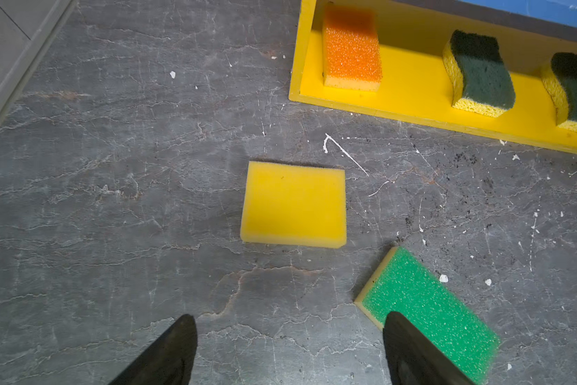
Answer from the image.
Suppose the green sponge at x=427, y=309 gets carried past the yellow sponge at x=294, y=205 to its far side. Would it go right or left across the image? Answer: Left.
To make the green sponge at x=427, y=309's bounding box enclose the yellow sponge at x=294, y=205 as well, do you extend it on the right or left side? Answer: Left.
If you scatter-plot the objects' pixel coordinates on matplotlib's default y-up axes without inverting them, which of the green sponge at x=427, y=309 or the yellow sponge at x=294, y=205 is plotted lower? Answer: The yellow sponge.
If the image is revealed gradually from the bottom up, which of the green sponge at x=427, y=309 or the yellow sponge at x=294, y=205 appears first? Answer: The green sponge.
